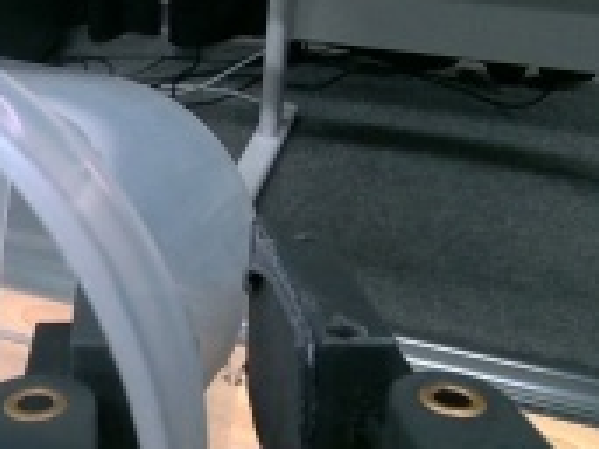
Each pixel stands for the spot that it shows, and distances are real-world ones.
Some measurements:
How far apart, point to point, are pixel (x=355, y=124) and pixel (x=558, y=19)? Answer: 48.1 centimeters.
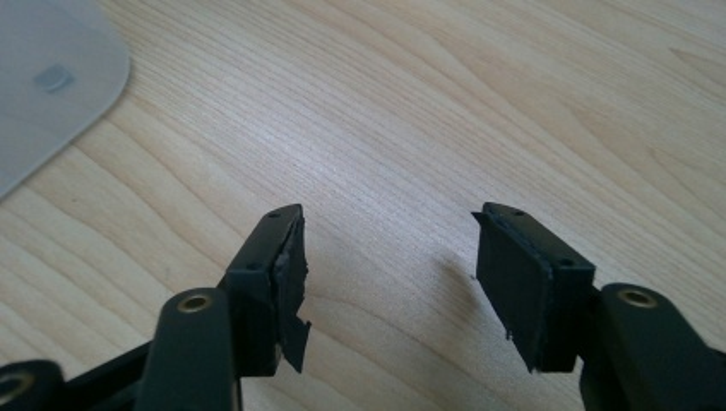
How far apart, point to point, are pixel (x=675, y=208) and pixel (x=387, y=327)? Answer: 10.8 centimeters.
